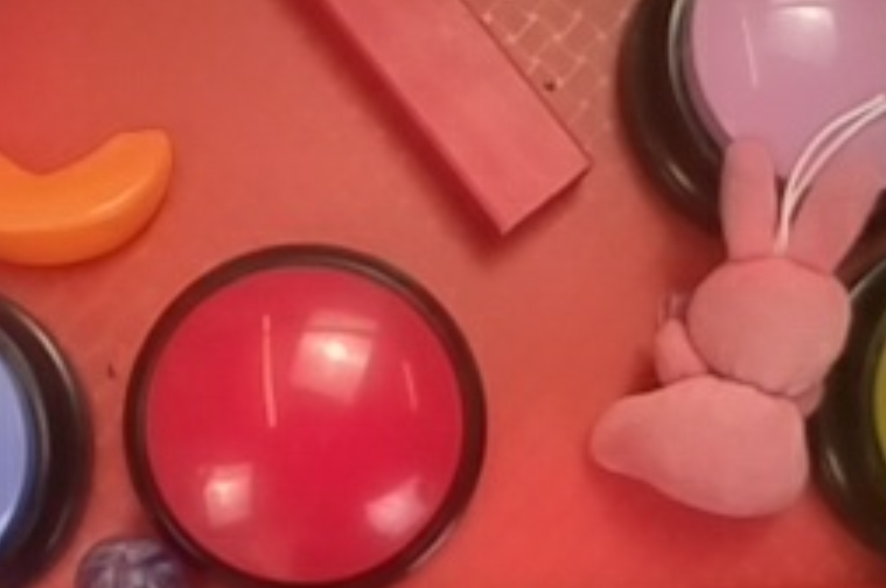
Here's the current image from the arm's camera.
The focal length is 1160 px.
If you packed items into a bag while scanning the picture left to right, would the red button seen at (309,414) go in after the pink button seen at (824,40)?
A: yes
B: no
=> B
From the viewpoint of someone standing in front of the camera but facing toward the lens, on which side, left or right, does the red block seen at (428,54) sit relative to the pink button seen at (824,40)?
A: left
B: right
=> B
